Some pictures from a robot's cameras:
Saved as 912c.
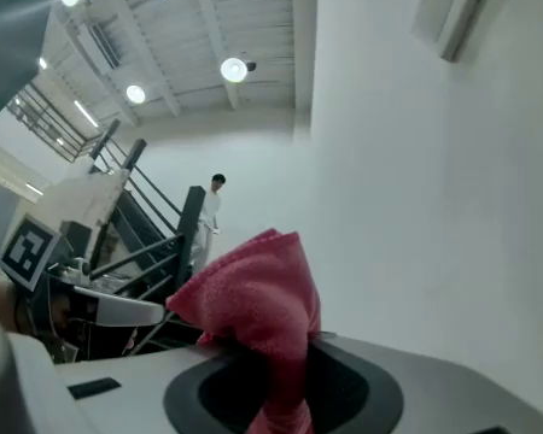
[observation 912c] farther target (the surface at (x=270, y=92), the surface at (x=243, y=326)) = The surface at (x=270, y=92)
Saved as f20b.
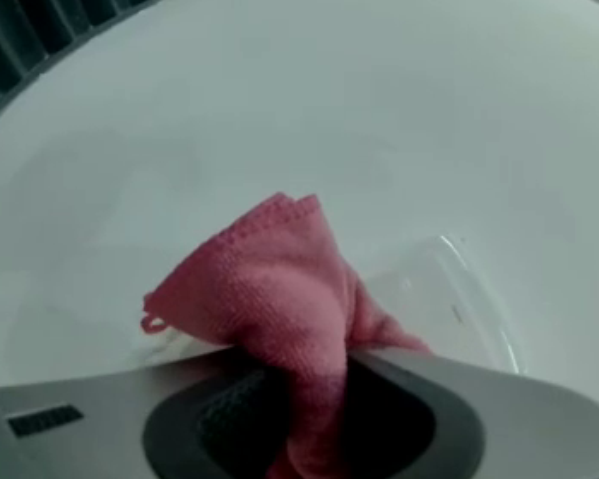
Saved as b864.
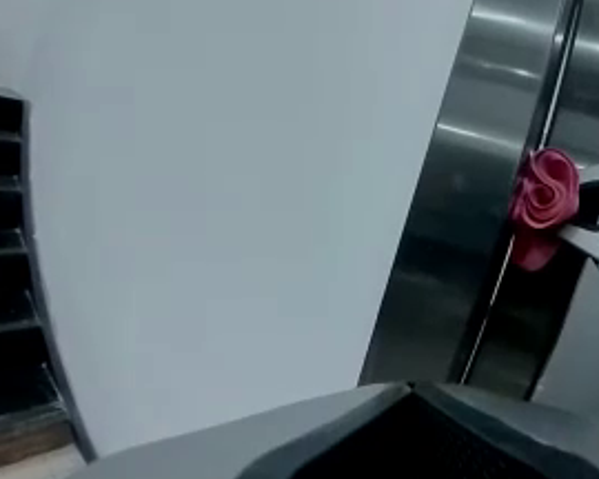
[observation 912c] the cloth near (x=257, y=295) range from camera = 0.08 m
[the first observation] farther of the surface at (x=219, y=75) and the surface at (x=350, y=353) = The surface at (x=219, y=75)
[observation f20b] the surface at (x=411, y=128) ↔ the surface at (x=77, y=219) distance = 0.29 m
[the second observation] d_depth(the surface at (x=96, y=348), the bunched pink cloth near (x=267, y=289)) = 0.05 m
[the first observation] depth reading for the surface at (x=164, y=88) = 3.71 m
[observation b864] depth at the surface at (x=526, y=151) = 0.20 m
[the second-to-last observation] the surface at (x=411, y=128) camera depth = 0.18 m
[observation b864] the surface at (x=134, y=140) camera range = 0.64 m
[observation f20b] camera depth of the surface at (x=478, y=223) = 0.14 m
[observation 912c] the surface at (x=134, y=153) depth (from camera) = 2.51 m
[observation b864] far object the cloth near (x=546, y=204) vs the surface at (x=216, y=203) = The surface at (x=216, y=203)
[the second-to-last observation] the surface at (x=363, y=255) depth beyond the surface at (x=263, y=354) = 0.05 m
